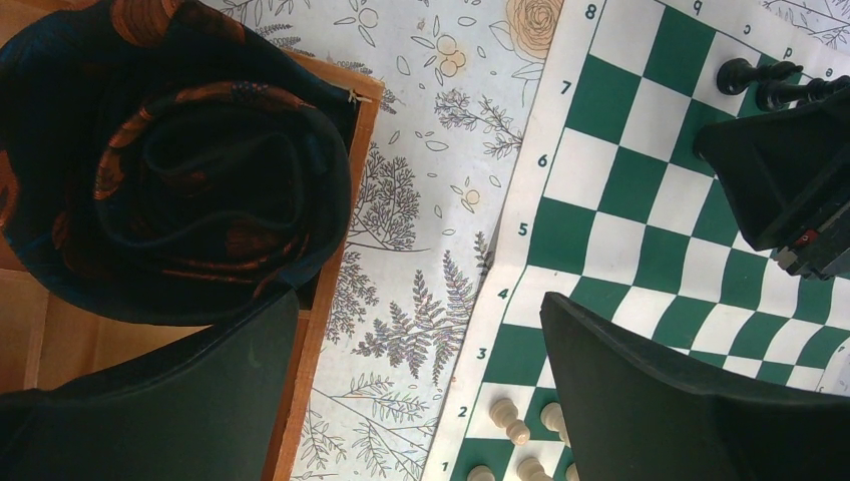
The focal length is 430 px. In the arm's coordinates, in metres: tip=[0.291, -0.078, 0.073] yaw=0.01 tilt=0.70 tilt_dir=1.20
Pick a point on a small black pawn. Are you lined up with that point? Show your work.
Small black pawn: at (739, 74)
Spot straight below the gripper: (382, 252)
Gap right in the picture: about 0.196 m
Gap up in the picture: about 0.090 m
Picture right, in the arm's axes = (cos(yaw), sin(yaw)) = (cos(0.01), sin(0.01)) = (1.000, 0.010)
Picture up, in the arm's axes = (-sin(yaw), cos(yaw)) = (-0.010, 1.000)
Move = gap right * picture right + gap up * picture up = 0.196 * (1.000, 0.010) + 0.090 * (-0.010, 1.000) = (0.195, 0.092) m
New position = tip + move = (0.291, -0.078) + (0.195, 0.092) = (0.486, 0.014) m
Length of the move = sqrt(0.195^2 + 0.092^2) = 0.216 m
Lined up (within 0.02 m)? 0.216 >= 0.02, so no
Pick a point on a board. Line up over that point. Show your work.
Board: at (620, 235)
Spot straight below the gripper: (382, 252)
Gap right in the picture: about 0.139 m
Gap up in the picture: about 0.001 m
Picture right, in the arm's axes = (cos(yaw), sin(yaw)) = (cos(0.01), sin(0.01)) = (1.000, 0.010)
Picture up, in the arm's axes = (-sin(yaw), cos(yaw)) = (-0.010, 1.000)
Move = gap right * picture right + gap up * picture up = 0.139 * (1.000, 0.010) + 0.001 * (-0.010, 1.000) = (0.139, 0.002) m
New position = tip + move = (0.291, -0.078) + (0.139, 0.002) = (0.430, -0.076) m
Length of the move = sqrt(0.139^2 + 0.002^2) = 0.139 m
Lined up before moving (within 0.02 m)? 0.139 >= 0.02, so no
